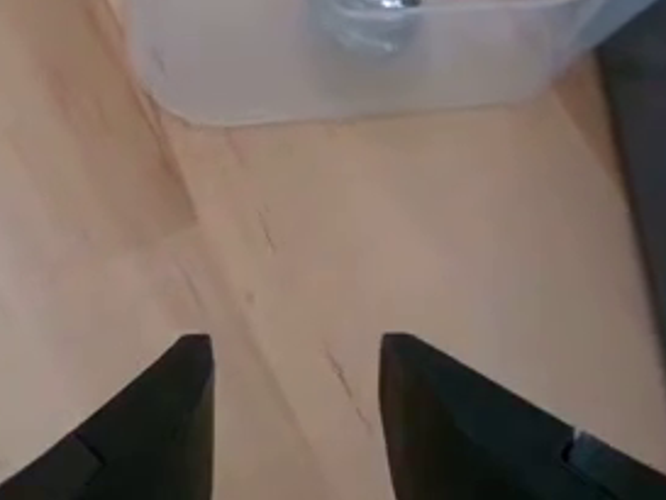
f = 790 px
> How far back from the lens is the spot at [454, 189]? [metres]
0.213 m.
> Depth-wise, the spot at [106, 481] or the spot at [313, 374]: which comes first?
The spot at [106, 481].
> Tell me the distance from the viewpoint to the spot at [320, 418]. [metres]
0.181 m.
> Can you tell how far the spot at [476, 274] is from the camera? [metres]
0.206 m.
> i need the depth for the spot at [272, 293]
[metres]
0.189 m.
